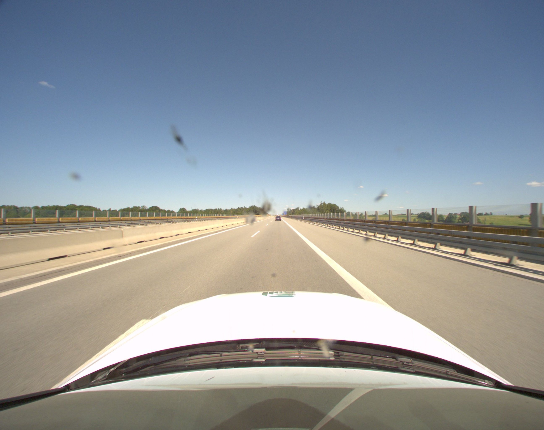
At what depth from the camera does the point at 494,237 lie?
6.12 metres

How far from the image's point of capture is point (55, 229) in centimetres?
1904

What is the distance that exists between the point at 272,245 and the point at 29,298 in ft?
26.2

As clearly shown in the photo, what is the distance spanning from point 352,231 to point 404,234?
6.57 metres

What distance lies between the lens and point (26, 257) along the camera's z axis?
605cm

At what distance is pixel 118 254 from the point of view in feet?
26.9

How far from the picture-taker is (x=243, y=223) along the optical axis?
3808 centimetres

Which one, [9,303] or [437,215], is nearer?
[9,303]

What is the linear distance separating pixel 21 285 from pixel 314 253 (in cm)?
830

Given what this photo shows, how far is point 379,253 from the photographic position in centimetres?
788

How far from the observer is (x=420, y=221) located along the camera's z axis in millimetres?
10847

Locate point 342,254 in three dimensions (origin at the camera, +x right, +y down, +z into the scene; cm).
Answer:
(258, 155, 784)

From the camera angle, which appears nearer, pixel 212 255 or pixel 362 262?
pixel 362 262

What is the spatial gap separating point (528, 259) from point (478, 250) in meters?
1.55

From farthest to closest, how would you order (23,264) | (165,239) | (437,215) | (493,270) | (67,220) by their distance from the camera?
(67,220)
(165,239)
(437,215)
(23,264)
(493,270)

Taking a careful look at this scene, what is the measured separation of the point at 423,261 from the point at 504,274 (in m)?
1.73

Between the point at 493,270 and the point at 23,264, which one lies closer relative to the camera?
the point at 493,270

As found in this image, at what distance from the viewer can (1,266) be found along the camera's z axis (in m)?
5.45

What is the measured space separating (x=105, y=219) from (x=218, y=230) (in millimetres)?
16539

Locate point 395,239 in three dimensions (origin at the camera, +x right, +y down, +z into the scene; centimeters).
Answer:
(660, 140, 1119)

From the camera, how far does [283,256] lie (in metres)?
7.67

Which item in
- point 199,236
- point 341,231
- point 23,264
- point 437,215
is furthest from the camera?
point 341,231

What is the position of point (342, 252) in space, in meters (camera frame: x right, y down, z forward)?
(2.68, 1.54, 8.21)
